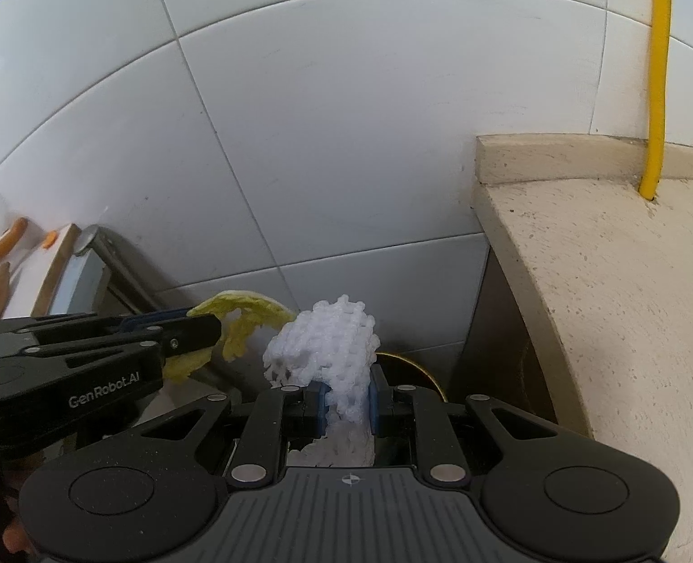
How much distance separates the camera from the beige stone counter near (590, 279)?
Roughly 19.1 cm from the viewpoint.
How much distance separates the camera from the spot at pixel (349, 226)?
Roughly 31.8 cm from the viewpoint.
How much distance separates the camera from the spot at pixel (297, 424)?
Roughly 8.7 cm from the viewpoint.
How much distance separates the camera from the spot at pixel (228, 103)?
Roughly 21.3 cm from the viewpoint.
